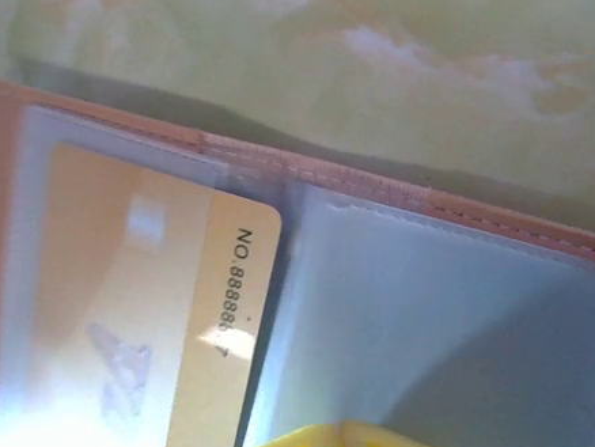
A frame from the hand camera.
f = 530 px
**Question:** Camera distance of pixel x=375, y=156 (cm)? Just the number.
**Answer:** 9.5

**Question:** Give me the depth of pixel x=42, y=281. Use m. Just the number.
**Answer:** 0.126

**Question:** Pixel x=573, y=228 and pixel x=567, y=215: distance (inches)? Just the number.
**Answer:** 0.1

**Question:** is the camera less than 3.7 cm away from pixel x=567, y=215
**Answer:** No

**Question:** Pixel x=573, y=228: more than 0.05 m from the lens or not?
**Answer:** Yes

